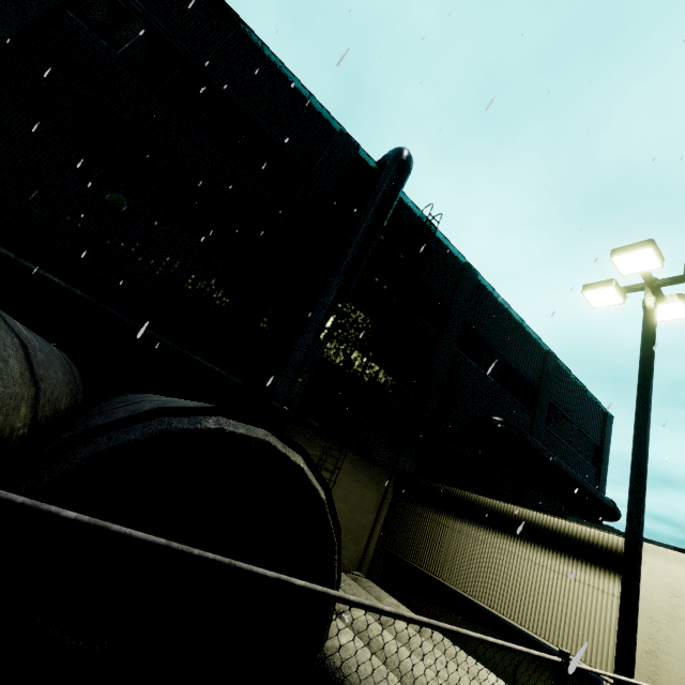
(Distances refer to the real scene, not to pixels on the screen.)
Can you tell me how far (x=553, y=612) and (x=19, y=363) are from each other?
9953 mm

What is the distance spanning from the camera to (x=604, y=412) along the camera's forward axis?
75.5 ft

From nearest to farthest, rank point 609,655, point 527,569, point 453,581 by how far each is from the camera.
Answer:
point 609,655 < point 527,569 < point 453,581

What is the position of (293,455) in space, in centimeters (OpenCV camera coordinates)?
(-31, 72, 219)

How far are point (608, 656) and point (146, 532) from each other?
27.6 feet

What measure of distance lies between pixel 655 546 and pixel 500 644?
243 inches

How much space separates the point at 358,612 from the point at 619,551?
546 cm

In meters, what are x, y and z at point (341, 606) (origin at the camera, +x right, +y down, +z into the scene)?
(-0.01, 4.83, 6.27)

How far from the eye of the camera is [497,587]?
8.27 m

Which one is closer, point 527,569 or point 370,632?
point 370,632

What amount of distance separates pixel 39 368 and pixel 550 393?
71.2 feet

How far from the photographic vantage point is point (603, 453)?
21844 millimetres

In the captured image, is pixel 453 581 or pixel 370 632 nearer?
pixel 370 632

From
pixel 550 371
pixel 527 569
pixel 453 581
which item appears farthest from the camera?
pixel 550 371

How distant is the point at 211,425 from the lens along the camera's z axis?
191cm

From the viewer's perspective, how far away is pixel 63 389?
378 centimetres

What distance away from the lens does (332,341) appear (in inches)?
465

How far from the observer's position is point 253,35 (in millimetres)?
11234

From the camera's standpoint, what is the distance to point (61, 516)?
1360 millimetres

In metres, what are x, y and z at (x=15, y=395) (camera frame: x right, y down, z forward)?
(-1.88, 0.30, 1.97)

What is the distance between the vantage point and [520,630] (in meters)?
7.53

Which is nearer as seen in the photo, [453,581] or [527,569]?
[527,569]

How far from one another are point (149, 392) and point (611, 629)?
36.2ft
